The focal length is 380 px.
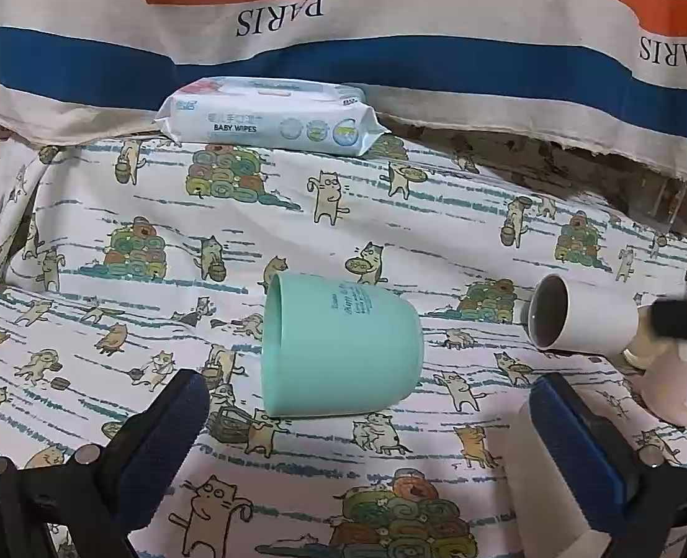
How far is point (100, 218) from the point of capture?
340 millimetres

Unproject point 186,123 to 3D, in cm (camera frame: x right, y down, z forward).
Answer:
(-14.7, -14.2, 31.2)

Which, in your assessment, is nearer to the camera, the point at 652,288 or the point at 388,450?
the point at 388,450

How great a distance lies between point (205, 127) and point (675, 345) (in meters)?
0.480

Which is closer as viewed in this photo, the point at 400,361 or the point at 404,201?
the point at 400,361

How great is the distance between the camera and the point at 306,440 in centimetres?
22.1

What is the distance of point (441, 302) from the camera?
16.24 inches

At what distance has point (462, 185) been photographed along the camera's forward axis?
35.9 centimetres

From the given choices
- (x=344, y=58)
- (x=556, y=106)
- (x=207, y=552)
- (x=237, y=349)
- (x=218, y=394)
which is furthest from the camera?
(x=344, y=58)

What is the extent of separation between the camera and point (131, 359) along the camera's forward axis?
10.27 inches

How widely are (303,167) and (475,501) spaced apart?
30.1 cm

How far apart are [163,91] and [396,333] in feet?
1.162

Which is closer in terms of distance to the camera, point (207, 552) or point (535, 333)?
point (207, 552)

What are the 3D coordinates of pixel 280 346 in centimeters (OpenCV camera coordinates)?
(-3.3, 3.5, 19.5)

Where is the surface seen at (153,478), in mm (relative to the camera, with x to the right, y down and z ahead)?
(-46, 48, 75)

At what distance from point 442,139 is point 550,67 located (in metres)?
0.193

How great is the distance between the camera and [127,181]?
31.9 centimetres

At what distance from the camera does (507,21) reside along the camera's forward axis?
1.024 feet

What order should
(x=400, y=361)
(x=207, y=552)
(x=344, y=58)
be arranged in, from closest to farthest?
(x=207, y=552), (x=400, y=361), (x=344, y=58)

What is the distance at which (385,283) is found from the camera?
394 millimetres

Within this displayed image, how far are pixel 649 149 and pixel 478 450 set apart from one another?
0.438 meters

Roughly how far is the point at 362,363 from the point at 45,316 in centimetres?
29.6

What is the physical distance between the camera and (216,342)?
0.299 m
